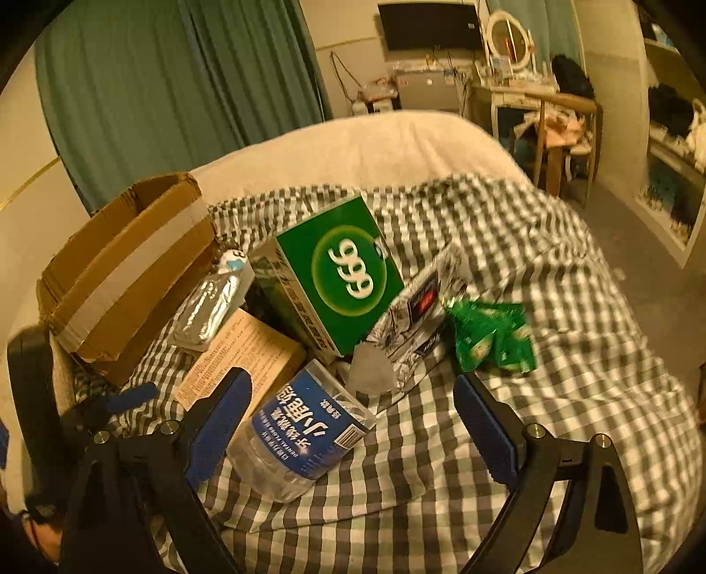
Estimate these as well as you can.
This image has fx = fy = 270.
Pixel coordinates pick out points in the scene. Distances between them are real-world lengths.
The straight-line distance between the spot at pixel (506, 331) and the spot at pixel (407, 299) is 8.3cm.
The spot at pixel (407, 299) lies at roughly 17.3cm from the camera.
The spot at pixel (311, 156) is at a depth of 45.0cm.
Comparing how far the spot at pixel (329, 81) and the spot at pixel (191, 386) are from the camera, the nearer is the spot at pixel (191, 386).
